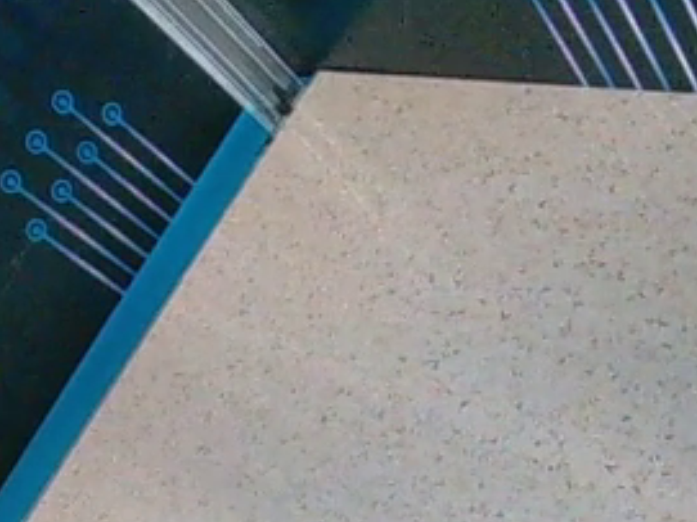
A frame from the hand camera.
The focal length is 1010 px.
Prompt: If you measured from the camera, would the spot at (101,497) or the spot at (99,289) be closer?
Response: the spot at (101,497)

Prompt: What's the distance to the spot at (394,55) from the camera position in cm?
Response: 73.8 centimetres

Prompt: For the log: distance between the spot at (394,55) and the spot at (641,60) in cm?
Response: 20.2 centimetres

